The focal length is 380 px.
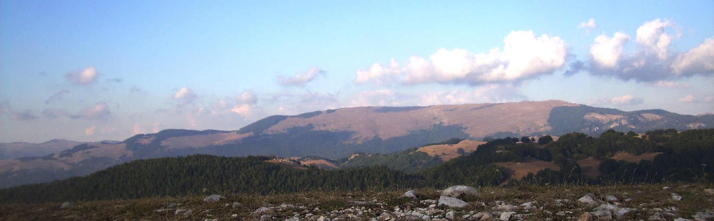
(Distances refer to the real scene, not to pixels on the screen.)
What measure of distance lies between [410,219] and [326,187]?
7.54 metres

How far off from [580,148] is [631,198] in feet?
258

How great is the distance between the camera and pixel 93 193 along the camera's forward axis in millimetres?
65000

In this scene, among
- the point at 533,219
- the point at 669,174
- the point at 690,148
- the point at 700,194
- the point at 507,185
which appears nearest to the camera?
the point at 533,219

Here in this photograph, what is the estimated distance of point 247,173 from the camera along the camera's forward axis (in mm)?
75688

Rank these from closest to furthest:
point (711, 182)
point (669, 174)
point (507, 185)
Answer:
point (711, 182) < point (507, 185) < point (669, 174)

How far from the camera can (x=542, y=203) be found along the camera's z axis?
35.8 ft

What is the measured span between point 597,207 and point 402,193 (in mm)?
6028

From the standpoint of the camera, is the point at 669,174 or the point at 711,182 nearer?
the point at 711,182

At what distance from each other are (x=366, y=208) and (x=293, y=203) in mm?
2751

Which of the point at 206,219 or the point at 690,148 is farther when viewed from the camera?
the point at 690,148

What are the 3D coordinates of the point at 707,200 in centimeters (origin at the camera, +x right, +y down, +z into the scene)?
(955, 245, 1045)

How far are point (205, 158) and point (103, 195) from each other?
19330 millimetres

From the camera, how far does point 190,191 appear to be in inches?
668

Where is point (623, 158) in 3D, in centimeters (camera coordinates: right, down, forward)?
(4762, 863, 6844)

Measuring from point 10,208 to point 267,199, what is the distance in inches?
344

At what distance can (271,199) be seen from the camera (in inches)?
528

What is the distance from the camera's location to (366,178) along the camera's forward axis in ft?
255

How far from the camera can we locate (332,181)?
7944 centimetres

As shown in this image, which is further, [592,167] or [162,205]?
[592,167]

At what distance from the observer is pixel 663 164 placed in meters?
60.3

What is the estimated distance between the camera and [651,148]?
2616 inches

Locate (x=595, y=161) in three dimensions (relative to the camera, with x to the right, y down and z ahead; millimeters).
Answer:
(44729, 9628, 71875)
